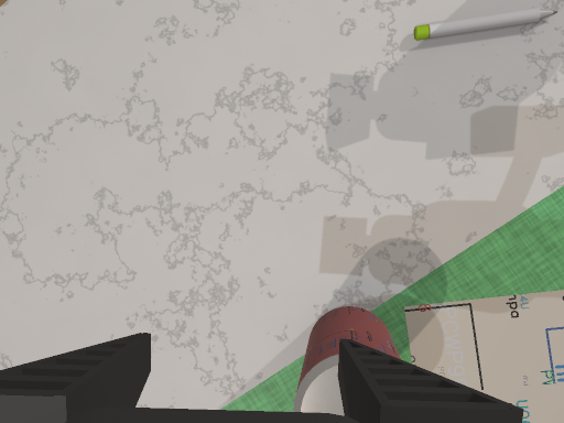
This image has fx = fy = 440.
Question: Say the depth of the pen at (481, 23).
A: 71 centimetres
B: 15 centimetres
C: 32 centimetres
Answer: C

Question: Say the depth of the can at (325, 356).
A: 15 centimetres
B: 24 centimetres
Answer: B

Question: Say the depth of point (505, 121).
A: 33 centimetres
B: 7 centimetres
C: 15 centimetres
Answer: A

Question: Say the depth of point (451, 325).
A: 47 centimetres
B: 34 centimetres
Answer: B

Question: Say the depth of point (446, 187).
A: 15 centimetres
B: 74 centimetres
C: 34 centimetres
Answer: C

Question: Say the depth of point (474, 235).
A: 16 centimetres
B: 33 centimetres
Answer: B

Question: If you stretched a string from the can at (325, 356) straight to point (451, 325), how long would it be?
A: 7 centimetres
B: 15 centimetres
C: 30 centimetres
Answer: B

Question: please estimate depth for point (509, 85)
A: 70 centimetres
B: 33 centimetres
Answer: B

